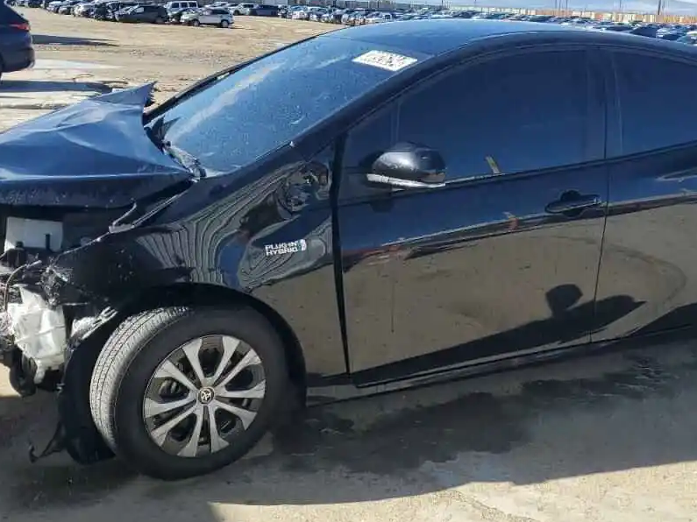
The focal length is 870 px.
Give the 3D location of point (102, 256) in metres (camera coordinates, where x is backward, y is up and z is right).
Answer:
(-3.18, 0.02, -0.87)

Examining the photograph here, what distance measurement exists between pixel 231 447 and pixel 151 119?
1.81 metres

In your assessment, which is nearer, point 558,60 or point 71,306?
point 71,306

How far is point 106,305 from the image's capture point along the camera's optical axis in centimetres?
324

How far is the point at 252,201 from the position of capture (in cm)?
332

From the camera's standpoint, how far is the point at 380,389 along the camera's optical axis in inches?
144

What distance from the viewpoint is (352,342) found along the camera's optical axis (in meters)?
3.53

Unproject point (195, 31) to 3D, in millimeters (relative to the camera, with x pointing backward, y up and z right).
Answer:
(-46560, 11952, -7913)

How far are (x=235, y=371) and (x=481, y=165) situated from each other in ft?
4.34

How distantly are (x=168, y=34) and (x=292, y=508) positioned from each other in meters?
40.3

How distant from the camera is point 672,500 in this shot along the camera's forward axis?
3.34 m

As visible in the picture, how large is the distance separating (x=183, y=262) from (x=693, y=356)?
118 inches

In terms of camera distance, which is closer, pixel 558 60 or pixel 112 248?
pixel 112 248

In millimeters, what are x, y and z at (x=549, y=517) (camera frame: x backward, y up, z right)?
(-3228, -969, 757)

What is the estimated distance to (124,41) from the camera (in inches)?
1328

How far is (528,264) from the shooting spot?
3.76 metres

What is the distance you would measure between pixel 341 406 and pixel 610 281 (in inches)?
55.1

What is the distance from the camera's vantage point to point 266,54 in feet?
15.7

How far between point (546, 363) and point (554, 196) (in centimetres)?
80

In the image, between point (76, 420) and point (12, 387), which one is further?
point (12, 387)

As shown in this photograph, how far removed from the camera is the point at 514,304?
378 centimetres
